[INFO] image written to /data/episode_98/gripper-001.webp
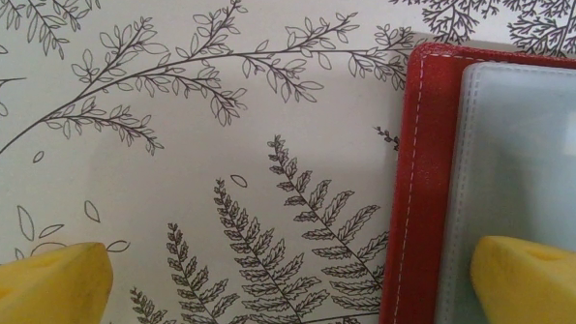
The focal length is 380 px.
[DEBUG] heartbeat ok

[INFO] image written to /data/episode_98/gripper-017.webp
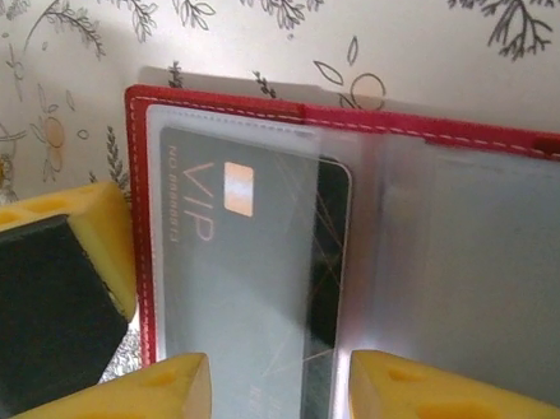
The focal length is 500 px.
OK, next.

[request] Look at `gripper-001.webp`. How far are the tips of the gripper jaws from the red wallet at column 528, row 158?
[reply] 0.062 m in a straight line.
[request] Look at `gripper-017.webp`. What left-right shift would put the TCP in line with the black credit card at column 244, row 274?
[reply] That's 0.008 m to the left.
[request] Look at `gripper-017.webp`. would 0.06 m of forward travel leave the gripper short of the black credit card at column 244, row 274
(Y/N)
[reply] N
